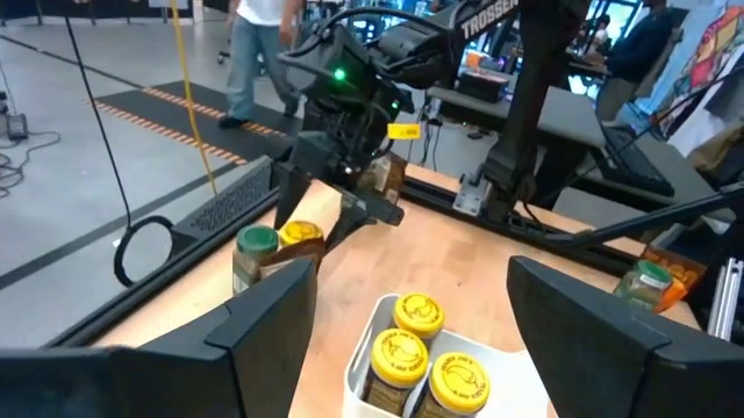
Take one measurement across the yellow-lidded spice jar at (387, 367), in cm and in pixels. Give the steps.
Actual span: about 4.2 cm
Edge pixels: (370, 361), (419, 380)
Span in pixels = sqrt((419 - 370)^2 + (380 - 361)^2) = 53 px
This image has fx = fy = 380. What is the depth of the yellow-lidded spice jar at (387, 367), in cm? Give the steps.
Distance from the camera = focal length * actual span / span in pixels = 380 * 4.2 / 53 = 30.1 cm
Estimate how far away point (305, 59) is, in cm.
36.5
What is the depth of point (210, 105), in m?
3.149
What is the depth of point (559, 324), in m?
0.080
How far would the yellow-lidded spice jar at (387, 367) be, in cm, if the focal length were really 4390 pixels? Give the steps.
Distance from the camera = focal length * actual span / span in pixels = 4390 * 4.2 / 53 = 347.9 cm
